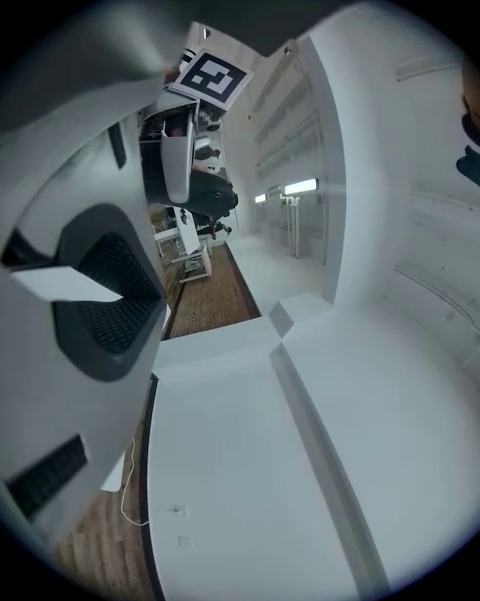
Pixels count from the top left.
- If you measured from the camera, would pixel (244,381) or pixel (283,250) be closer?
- Pixel (244,381) is closer to the camera.
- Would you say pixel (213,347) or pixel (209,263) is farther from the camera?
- Pixel (209,263) is farther.
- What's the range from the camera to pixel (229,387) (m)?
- 1.11 meters or so.
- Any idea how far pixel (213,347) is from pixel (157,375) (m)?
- Close to 0.62 meters.
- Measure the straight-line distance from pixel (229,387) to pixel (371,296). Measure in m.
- I get 1.67 meters.
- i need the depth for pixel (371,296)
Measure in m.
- It's about 1.25 meters away.
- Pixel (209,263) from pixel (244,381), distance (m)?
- The distance is about 2.80 meters.
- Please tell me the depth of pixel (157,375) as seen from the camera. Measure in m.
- About 1.23 meters.
